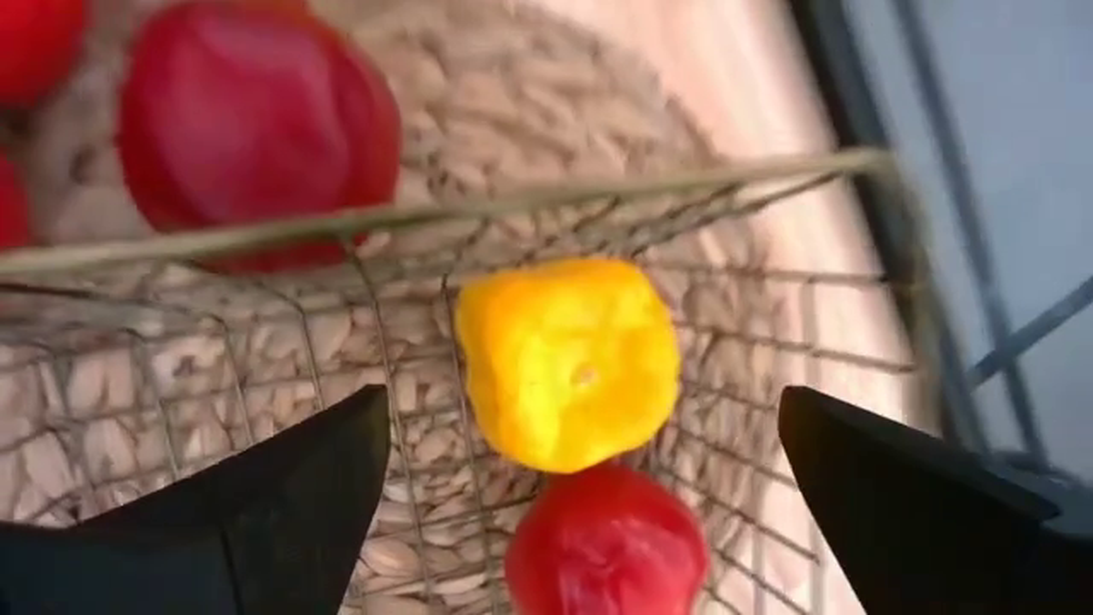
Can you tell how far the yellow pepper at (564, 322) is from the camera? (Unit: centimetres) 17.5cm, roughly.
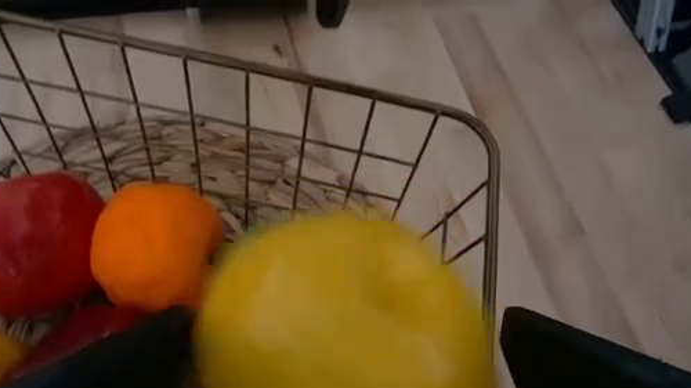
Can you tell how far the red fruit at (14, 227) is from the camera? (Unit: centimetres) 21.1cm, roughly.
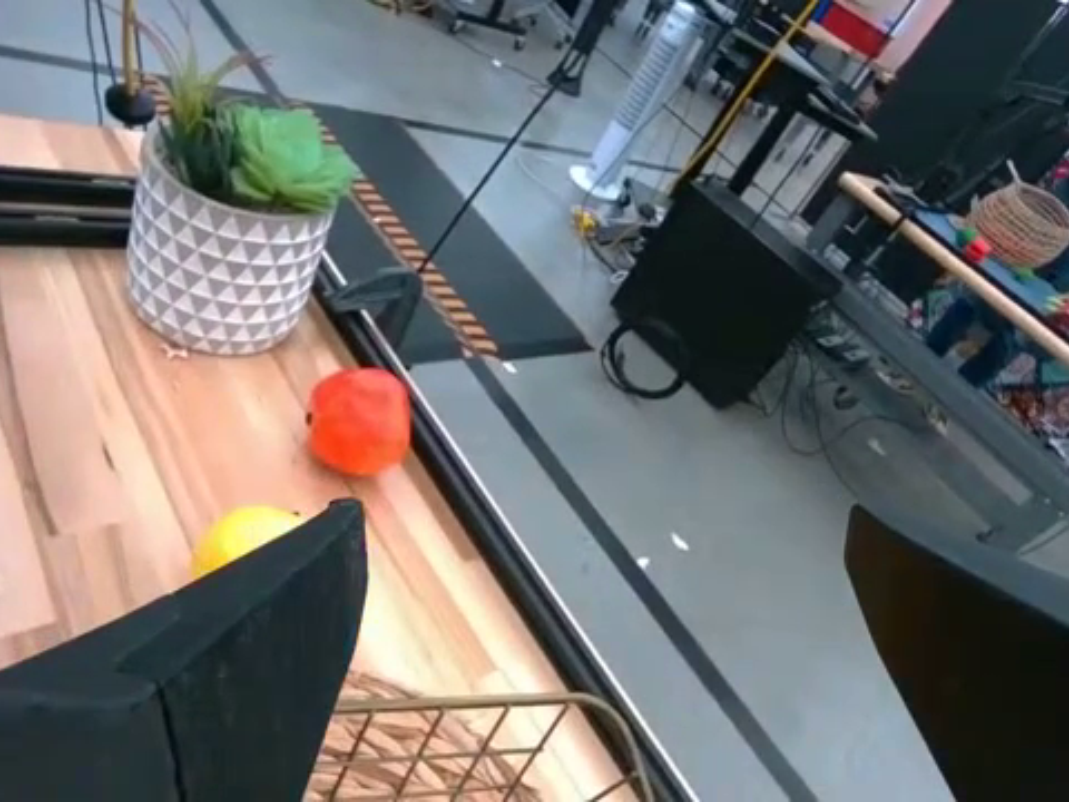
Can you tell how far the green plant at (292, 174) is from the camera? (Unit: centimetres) 48.1cm, roughly.
